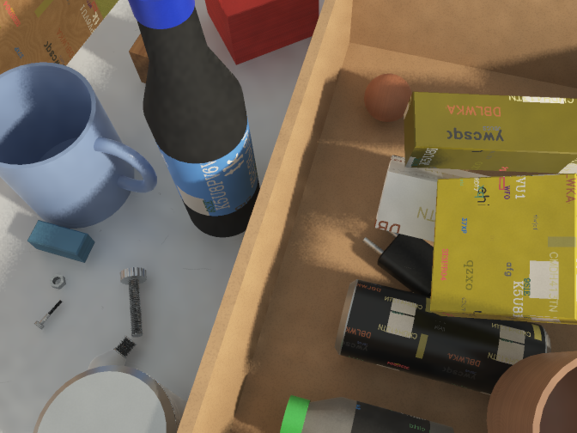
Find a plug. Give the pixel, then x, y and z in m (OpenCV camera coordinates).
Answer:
(407, 261), at (0.088, 0.033, 0.429)

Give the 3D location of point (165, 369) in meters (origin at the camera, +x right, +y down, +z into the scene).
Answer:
(-0.088, 0.110, 0.423)

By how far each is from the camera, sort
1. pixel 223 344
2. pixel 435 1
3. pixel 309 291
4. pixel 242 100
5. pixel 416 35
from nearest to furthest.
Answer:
pixel 223 344 → pixel 242 100 → pixel 309 291 → pixel 435 1 → pixel 416 35

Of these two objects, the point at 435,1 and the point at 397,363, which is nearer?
the point at 397,363

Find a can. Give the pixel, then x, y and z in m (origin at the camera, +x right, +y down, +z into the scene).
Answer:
[432, 338], at (0.091, 0.077, 0.369)

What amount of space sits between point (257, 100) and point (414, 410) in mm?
288

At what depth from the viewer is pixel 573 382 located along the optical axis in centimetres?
35.1

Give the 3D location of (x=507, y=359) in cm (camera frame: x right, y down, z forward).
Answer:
(13.7, 8.9, 36.2)

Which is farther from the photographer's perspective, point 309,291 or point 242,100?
point 309,291

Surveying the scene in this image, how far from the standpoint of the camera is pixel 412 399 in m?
0.404

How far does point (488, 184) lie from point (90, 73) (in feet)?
1.235

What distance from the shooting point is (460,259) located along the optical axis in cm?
32.9

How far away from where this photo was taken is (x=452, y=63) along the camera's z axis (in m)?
0.526

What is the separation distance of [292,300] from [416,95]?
172 millimetres

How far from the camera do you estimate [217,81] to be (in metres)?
0.325

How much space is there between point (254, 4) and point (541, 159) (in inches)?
10.27

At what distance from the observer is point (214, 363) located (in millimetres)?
304

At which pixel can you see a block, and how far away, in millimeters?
[61,240], 449 millimeters

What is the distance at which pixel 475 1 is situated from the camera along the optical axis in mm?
458

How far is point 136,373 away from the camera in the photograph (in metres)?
0.316

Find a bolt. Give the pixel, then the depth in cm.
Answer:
[134, 292], 43.5 cm
